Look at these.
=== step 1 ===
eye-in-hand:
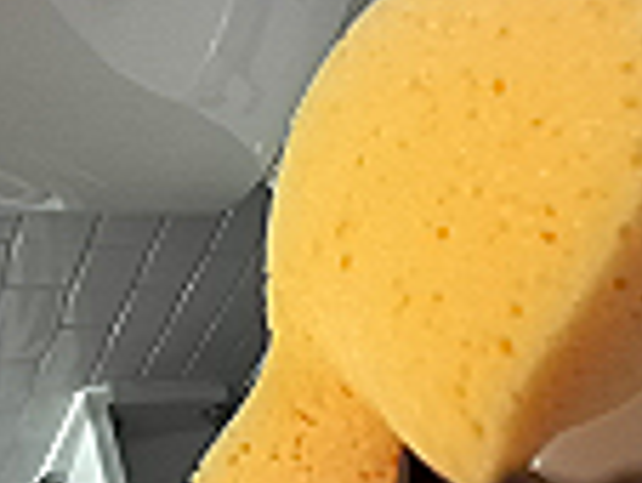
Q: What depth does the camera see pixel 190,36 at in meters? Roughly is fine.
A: ~0.32 metres
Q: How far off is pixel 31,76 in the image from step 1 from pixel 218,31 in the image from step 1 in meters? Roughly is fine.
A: ~0.11 metres
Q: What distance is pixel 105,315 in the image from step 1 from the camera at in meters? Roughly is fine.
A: ~0.76 metres
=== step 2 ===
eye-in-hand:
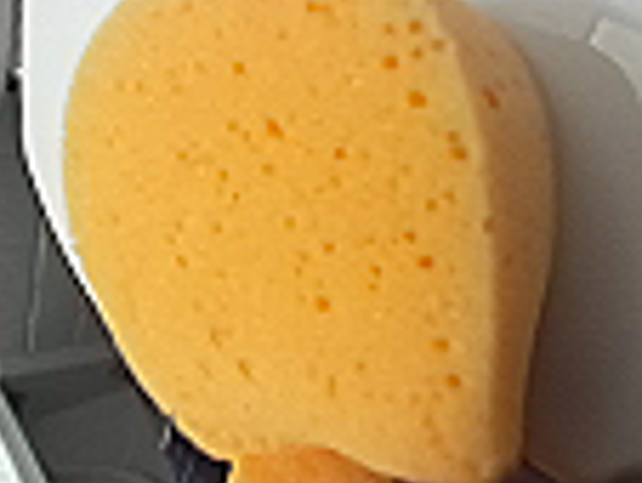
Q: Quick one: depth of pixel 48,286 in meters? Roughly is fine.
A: ~0.88 metres
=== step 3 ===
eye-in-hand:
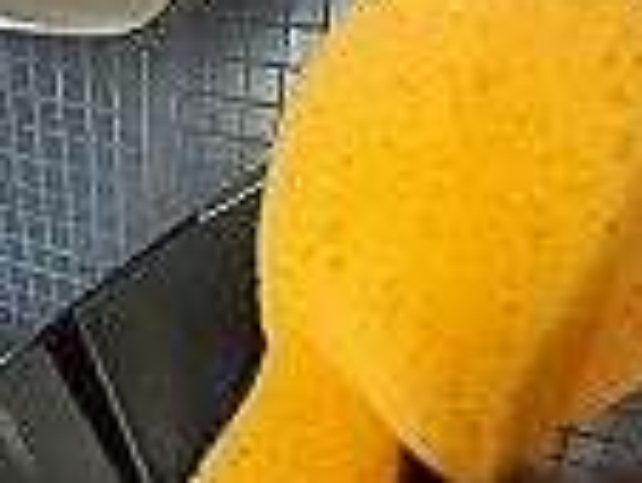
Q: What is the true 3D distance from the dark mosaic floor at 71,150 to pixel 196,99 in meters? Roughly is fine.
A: ~0.25 metres
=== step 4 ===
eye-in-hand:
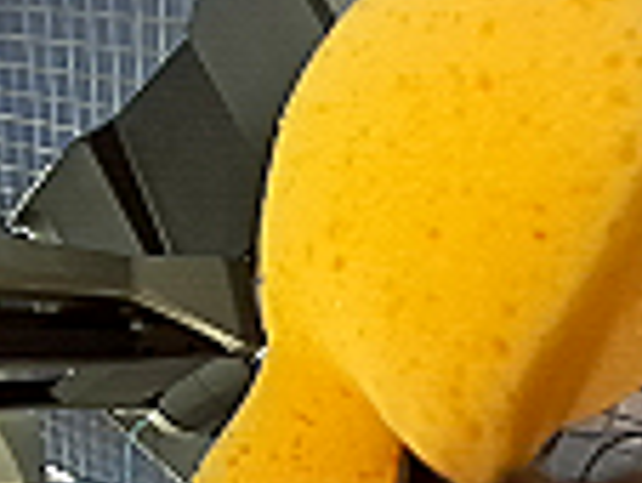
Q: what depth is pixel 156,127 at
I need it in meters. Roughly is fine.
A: ~0.59 metres
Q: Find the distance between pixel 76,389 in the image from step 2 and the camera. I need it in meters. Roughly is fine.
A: ~0.99 metres
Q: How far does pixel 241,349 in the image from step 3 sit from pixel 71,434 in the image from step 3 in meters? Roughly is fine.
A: ~0.28 metres
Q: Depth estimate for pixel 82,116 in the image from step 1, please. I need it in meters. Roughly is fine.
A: ~0.33 metres
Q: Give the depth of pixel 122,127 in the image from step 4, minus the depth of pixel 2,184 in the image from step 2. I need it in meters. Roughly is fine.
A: -0.11 metres
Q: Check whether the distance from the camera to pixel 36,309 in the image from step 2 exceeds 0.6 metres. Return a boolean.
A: True
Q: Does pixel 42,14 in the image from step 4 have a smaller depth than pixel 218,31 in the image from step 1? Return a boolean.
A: False
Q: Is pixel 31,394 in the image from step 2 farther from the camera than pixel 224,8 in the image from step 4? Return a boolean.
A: True
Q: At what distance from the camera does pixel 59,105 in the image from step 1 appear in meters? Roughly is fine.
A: ~0.32 metres
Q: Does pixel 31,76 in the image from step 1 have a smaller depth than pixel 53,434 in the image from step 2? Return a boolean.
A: True
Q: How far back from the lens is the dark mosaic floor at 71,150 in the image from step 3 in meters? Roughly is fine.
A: ~0.81 metres
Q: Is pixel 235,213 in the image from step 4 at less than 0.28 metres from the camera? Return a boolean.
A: False
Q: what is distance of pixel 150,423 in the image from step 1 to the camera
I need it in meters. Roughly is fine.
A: ~0.95 metres
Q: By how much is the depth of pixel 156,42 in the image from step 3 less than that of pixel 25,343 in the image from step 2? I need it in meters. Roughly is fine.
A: 0.21 metres
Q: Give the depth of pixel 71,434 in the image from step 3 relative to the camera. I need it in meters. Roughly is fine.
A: ~0.58 metres
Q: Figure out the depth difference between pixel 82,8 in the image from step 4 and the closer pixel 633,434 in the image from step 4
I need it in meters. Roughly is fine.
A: ~0.23 metres
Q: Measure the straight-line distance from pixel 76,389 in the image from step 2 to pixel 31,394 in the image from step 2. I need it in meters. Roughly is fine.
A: ~0.08 metres
